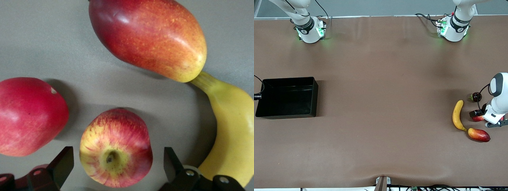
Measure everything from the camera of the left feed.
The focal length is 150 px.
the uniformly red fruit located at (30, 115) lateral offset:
left 7.5 centimeters
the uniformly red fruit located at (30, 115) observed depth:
13.3 centimeters
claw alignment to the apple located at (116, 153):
left 0.1 centimeters, up 1.4 centimeters
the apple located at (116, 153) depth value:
13.8 centimeters
